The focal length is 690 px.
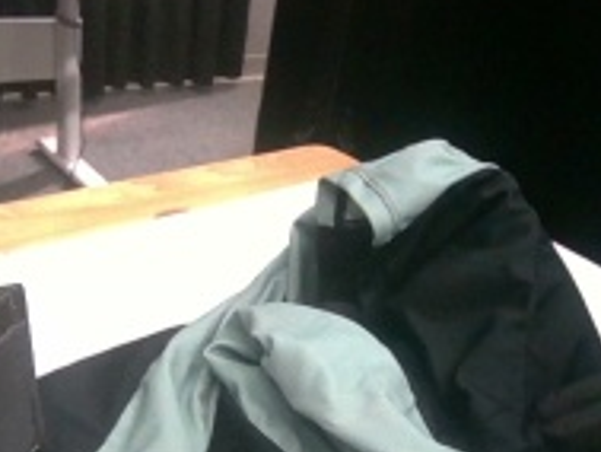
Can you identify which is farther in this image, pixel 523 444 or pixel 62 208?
pixel 62 208

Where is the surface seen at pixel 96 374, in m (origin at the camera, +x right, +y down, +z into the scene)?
(-0.102, 0.074, 0.339)

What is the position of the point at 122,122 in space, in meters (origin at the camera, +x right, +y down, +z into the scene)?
(-0.567, -0.324, 2.242)

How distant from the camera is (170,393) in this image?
0.997 ft

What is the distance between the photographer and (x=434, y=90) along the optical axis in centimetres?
150.2

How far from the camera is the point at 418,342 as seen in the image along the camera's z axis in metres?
0.33

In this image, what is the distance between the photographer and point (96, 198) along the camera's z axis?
562 millimetres

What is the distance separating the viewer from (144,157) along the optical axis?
2050 mm

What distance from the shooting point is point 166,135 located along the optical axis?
2223mm

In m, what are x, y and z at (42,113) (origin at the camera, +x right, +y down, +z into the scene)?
(-0.798, -0.345, 2.181)

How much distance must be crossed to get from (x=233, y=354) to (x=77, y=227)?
0.25 m

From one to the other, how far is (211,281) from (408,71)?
4.024 feet

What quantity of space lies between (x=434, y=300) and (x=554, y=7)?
105.5cm

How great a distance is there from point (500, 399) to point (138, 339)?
0.20 metres

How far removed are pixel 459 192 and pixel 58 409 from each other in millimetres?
213

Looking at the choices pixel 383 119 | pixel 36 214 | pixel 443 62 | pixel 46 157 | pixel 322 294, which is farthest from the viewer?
pixel 46 157

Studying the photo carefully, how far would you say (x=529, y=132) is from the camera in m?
1.28

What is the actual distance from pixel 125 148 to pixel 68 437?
1865mm

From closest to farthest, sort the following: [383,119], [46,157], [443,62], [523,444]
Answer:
[523,444] → [443,62] → [383,119] → [46,157]

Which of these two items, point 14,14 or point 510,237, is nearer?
point 510,237

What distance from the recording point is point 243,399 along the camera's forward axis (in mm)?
301

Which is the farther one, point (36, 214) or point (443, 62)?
point (443, 62)

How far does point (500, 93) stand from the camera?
133.4 centimetres
